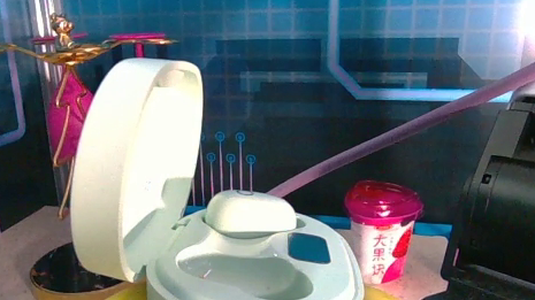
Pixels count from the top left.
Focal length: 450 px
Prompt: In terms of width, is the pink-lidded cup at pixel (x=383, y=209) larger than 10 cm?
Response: No.

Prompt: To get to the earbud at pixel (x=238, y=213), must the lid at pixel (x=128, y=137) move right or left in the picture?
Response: Right.

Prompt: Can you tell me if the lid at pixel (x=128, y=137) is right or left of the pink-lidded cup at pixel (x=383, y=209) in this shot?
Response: Left.

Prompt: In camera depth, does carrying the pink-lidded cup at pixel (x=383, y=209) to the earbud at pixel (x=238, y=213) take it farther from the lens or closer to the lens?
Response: Closer.

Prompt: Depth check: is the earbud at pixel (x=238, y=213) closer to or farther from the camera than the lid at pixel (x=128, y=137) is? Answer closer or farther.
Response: Farther.

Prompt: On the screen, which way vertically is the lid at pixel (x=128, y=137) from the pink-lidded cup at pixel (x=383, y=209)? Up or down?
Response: Up.

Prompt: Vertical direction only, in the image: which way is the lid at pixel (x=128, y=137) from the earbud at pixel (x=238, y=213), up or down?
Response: Up.

